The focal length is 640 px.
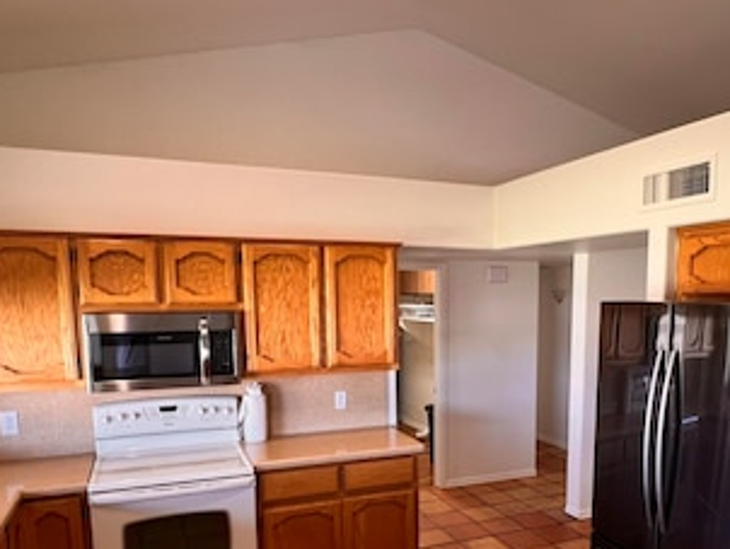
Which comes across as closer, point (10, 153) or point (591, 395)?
point (10, 153)

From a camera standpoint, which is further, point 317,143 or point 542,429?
point 542,429

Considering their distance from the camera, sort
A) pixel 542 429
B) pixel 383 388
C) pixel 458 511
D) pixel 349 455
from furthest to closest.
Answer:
pixel 542 429
pixel 458 511
pixel 383 388
pixel 349 455

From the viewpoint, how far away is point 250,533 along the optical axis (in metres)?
3.00

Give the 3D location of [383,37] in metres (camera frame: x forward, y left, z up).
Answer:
(3.93, -0.14, 1.31)

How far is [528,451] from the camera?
553 centimetres

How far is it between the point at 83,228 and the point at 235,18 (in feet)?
4.08

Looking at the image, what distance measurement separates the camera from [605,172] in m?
3.20

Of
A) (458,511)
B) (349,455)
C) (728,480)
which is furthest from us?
(458,511)

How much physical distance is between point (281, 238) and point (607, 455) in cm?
200

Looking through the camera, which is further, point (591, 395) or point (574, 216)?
point (591, 395)

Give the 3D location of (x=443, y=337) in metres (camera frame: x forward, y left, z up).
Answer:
(5.24, -0.68, -0.55)

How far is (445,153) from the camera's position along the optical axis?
4289 mm

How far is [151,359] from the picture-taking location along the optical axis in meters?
3.19

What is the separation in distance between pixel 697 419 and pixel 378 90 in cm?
270

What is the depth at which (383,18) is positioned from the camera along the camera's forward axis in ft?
11.9

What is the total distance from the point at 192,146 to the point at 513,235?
1.93 meters

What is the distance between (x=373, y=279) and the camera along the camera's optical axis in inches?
141

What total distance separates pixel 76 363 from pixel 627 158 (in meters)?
2.77

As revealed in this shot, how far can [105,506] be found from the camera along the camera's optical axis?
2797 mm

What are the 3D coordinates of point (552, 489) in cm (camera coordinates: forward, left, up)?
(512, -163, -187)

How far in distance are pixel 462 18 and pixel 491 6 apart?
0.77 feet

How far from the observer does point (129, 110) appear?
370 centimetres
